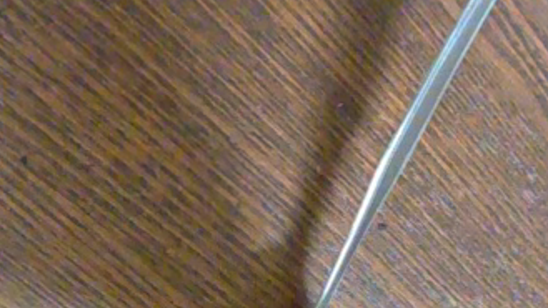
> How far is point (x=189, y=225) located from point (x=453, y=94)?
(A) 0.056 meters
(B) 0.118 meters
A
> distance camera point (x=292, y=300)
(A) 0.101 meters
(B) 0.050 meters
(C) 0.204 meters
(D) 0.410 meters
A
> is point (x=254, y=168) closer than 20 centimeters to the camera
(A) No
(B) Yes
B
